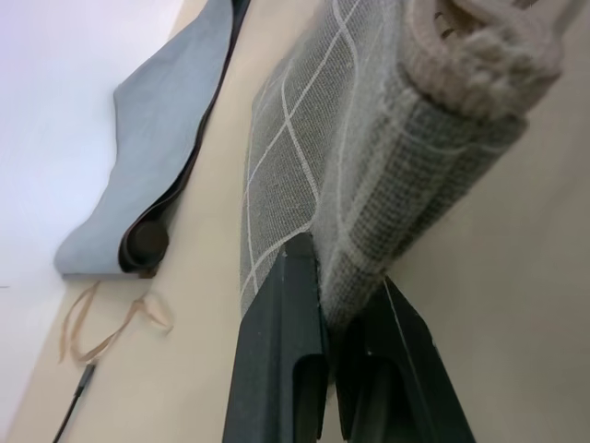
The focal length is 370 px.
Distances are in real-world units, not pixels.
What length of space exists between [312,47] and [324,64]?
1.5 centimetres

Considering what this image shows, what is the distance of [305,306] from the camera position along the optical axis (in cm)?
6.2

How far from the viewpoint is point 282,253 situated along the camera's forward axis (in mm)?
78

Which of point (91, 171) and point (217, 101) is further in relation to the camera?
point (91, 171)

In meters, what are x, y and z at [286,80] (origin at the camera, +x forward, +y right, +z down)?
(0.144, -0.003, -0.057)

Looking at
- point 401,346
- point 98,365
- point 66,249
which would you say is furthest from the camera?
point 66,249

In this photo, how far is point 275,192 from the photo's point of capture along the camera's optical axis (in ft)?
0.410

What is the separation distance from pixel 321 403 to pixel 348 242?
1.12 inches

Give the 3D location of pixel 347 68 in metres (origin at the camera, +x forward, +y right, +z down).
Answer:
(0.113, 0.017, -0.048)

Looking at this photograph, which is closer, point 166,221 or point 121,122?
point 166,221

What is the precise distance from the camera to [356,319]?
0.063m

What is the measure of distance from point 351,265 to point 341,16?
0.333 ft

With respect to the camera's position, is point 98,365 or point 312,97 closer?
point 312,97

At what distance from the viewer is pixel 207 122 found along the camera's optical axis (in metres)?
0.329

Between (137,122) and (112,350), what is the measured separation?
306 millimetres

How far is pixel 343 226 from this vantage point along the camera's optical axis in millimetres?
60

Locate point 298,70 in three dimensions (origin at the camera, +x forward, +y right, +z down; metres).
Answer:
(0.138, 0.002, -0.058)

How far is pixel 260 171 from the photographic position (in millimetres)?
140

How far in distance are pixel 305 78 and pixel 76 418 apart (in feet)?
1.101

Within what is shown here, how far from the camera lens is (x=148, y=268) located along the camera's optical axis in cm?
28.7

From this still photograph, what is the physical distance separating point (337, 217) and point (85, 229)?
45.7 cm

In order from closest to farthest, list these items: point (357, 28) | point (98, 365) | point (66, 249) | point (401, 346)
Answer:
point (401, 346) → point (357, 28) → point (98, 365) → point (66, 249)

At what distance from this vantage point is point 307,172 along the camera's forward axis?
0.373ft
